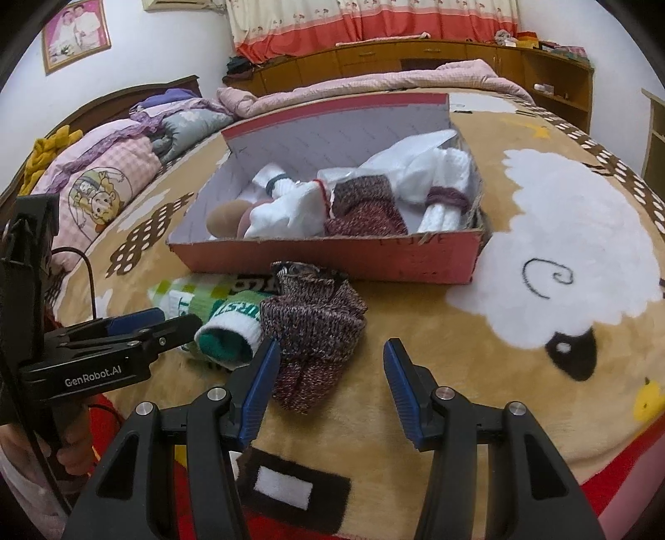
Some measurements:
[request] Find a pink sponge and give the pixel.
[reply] I can't find the pink sponge in this picture.
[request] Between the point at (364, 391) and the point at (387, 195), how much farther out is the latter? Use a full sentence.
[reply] The difference in camera distance, the point at (387, 195) minus the point at (364, 391), is 3.8 centimeters.
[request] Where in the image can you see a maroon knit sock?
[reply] (314, 332)
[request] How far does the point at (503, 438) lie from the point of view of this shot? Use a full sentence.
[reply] By my estimate, the point at (503, 438) is 5.6 centimeters from the camera.
